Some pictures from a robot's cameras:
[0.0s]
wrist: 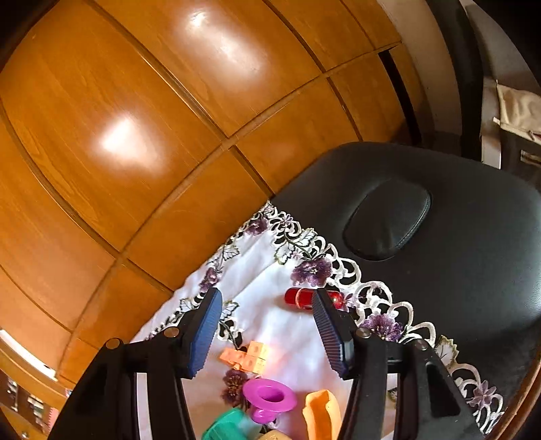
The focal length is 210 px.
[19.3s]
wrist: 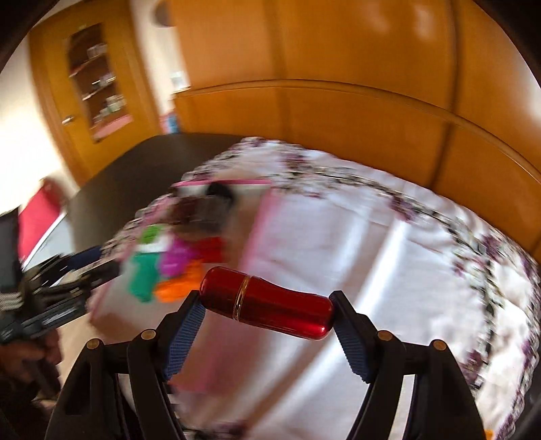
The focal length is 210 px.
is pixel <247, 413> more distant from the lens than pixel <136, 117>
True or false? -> False.
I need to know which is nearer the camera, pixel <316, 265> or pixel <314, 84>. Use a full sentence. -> Checking pixel <316, 265> against pixel <314, 84>, the one with less depth is pixel <316, 265>.
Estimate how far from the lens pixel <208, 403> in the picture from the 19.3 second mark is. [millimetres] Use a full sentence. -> Seen from the camera, pixel <208, 403> in the picture from the 19.3 second mark lies at a depth of 146 millimetres.
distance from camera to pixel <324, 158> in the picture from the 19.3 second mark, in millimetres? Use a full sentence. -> Along the camera's viewing axis, pixel <324, 158> in the picture from the 19.3 second mark is 406 millimetres out.
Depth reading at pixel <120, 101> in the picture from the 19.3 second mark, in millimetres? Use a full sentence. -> Relative to the camera, pixel <120, 101> in the picture from the 19.3 second mark sits at a depth of 1621 millimetres.
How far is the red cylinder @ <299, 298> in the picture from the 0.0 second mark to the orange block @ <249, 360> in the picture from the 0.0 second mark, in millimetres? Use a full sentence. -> distance from the red cylinder @ <299, 298> in the picture from the 0.0 second mark to the orange block @ <249, 360> in the picture from the 0.0 second mark is roughly 98 millimetres
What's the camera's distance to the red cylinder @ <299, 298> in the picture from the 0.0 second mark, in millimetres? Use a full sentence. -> The camera depth at the red cylinder @ <299, 298> in the picture from the 0.0 second mark is 232 millimetres.
